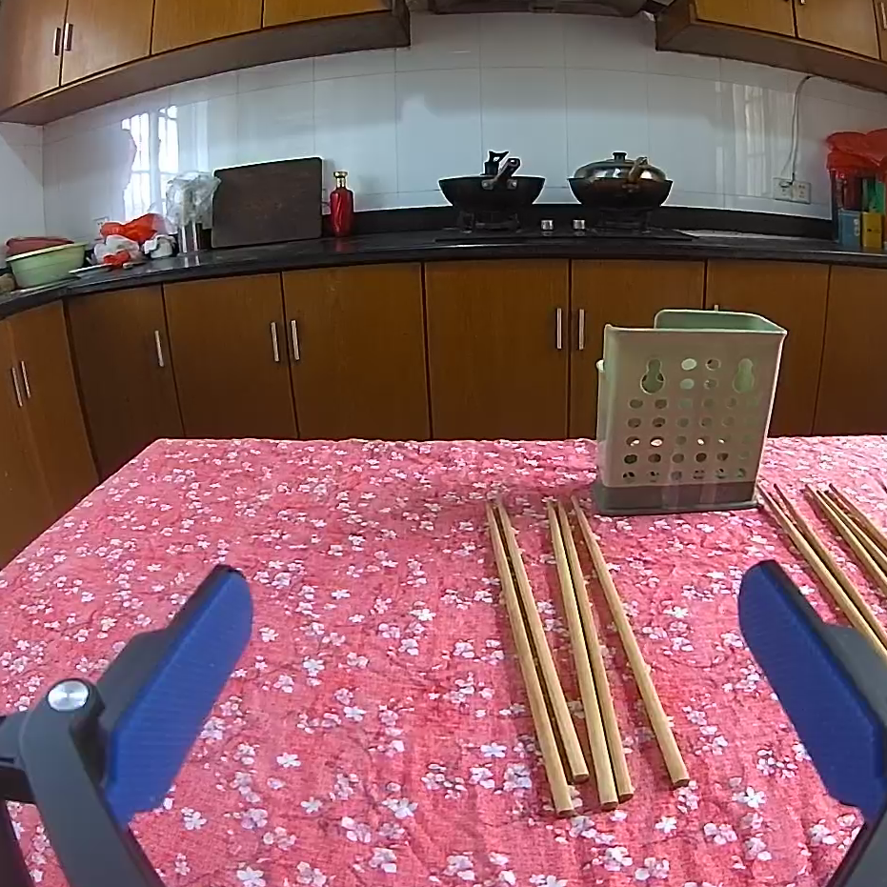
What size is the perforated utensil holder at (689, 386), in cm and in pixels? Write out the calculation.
Actual span ≈ 15.4 cm
Edge pixels: (684, 510), (693, 310)
Apparent span = √((693 - 684)² + (510 - 310)²) = 200 px
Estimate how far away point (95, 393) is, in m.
1.532
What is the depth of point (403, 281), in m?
1.471
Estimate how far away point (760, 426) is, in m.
0.408
